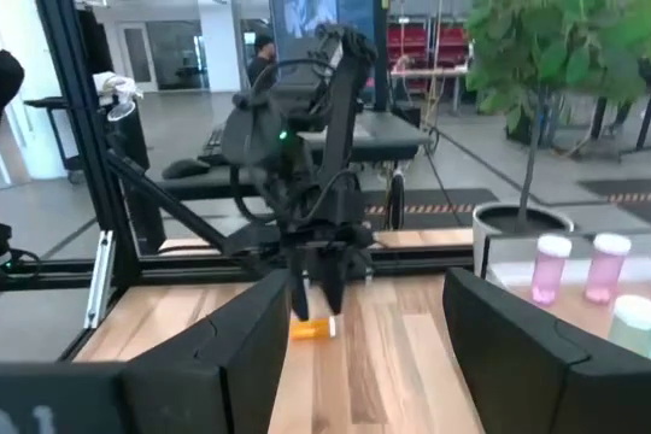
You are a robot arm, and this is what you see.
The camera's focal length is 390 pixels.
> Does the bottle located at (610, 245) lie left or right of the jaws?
right
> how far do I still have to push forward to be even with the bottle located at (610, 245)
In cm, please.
21.5 cm
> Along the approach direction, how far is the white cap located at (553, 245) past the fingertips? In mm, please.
216 mm
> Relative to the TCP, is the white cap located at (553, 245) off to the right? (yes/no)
yes
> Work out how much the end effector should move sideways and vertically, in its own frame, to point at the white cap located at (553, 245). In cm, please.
right by 18.4 cm, then down by 8.6 cm
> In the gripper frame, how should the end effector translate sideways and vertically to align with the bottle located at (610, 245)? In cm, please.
right by 23.4 cm, then down by 8.6 cm
